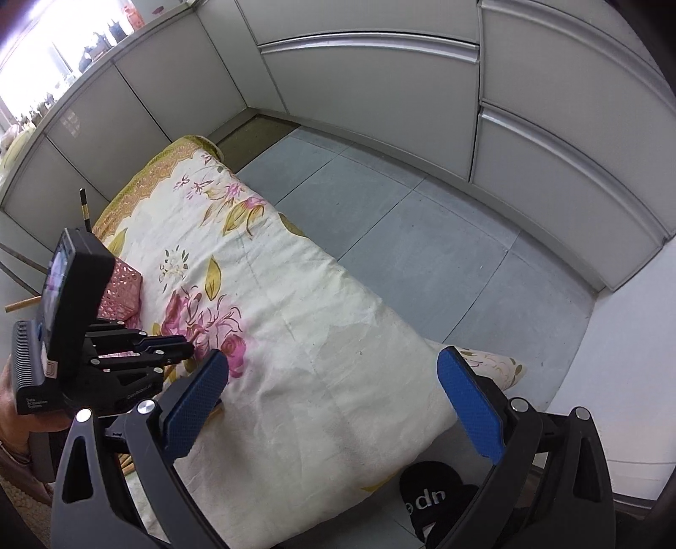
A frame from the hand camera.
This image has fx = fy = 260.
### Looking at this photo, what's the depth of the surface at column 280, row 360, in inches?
7.8 in

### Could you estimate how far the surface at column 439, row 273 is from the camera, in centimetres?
52.8 cm

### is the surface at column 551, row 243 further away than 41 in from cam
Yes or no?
no

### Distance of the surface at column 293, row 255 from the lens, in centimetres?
24.3 cm

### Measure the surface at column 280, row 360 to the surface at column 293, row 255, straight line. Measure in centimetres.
9.7 cm

